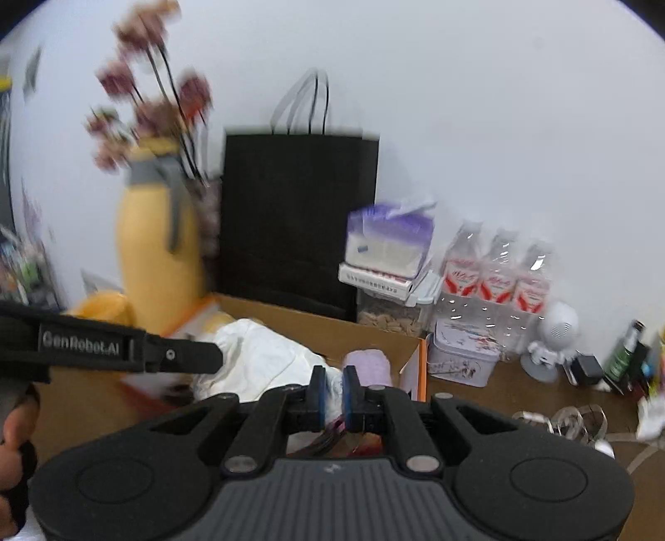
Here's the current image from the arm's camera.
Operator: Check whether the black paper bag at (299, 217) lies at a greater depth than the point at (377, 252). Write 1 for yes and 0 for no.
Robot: 1
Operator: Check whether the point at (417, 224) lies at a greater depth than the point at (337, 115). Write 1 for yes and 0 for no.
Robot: 0
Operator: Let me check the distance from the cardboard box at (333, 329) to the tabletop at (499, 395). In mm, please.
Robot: 273
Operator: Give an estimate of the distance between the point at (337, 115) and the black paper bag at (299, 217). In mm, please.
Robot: 196
